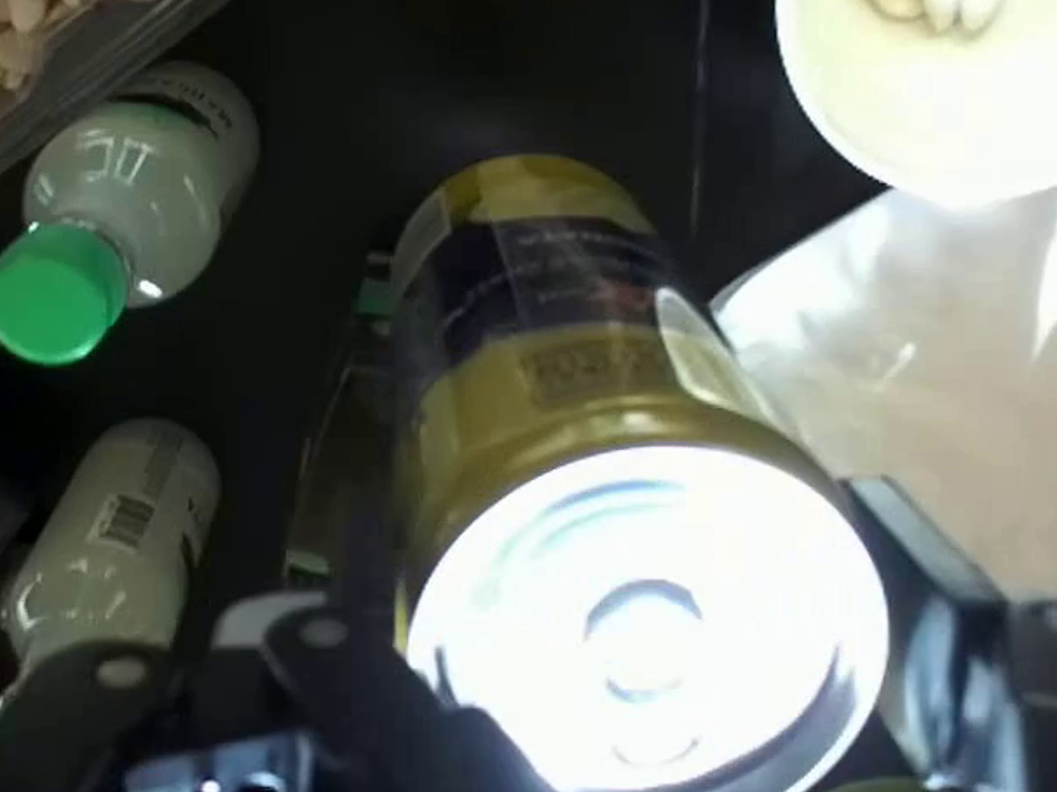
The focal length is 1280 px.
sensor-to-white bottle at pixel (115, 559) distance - 364 mm
